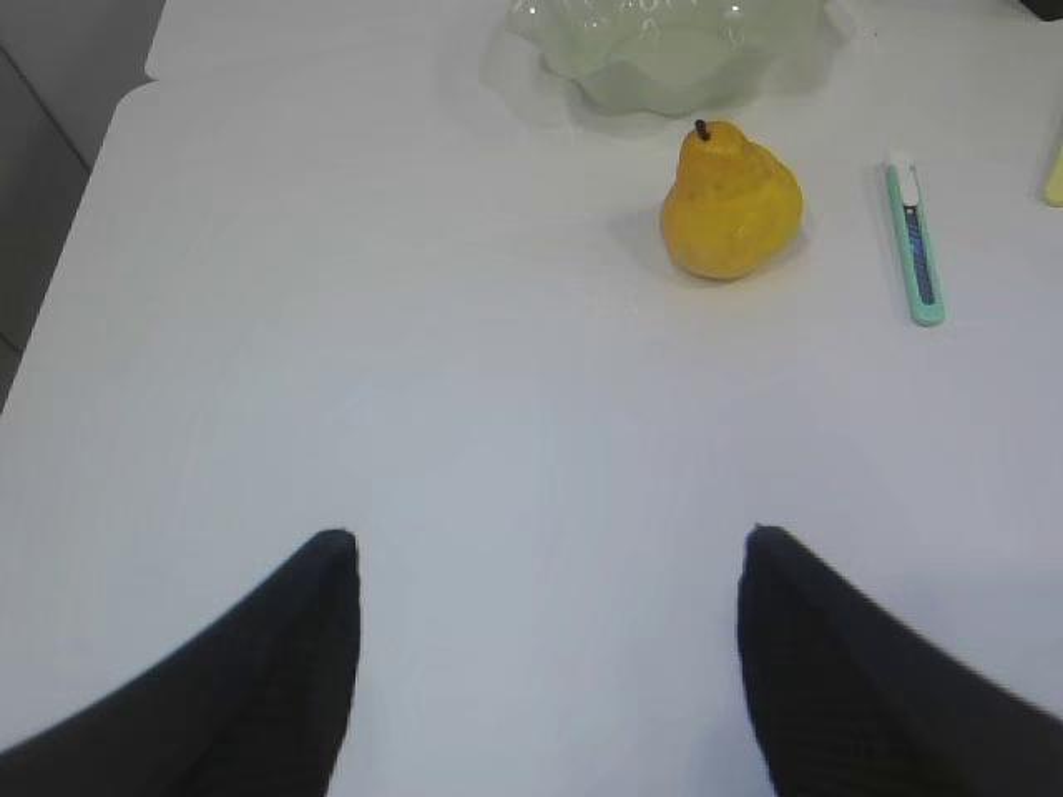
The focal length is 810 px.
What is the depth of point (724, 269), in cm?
44.1
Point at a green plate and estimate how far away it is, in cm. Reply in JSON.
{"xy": [666, 75], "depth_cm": 58.5}
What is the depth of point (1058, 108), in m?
0.509
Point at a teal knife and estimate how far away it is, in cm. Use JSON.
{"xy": [912, 241], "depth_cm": 45.0}
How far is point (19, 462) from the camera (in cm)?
45.9
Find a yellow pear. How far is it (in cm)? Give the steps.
Position in the image: (729, 208)
Edges: (711, 280), (755, 144)
Size in the image = √((755 − 711)² + (280 − 144)²) = 143 px
Real size ≈ 7.4 cm
Depth = focal length × real size ÷ size in the image = 810 × 7.4 ÷ 143 = 41.9 cm
